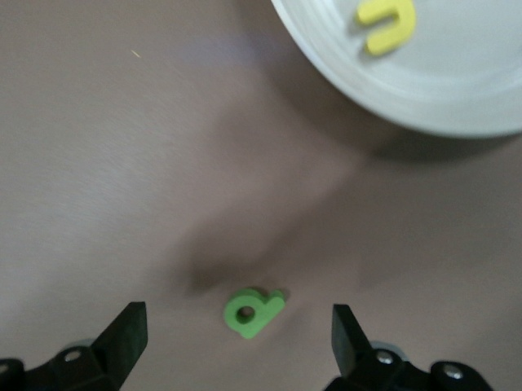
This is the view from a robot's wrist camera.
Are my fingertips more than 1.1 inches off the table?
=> No
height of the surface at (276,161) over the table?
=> 0 inches
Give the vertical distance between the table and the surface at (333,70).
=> 1 inch
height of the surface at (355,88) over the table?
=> 1 inch
